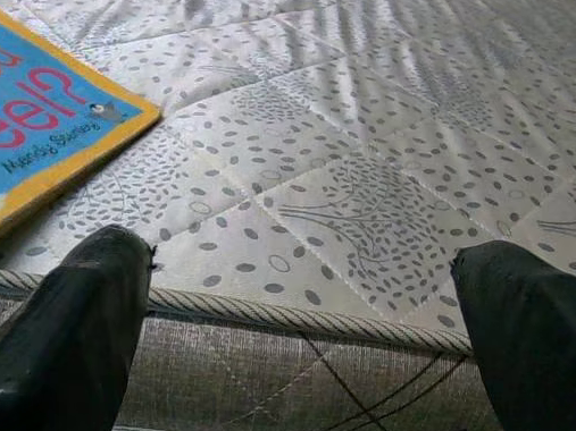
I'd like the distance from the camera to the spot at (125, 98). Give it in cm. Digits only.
31
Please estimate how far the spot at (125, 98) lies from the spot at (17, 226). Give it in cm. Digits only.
13
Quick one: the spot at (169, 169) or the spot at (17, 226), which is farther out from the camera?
spot at (169, 169)
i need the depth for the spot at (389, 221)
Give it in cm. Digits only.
27
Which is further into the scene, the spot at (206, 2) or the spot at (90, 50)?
spot at (206, 2)
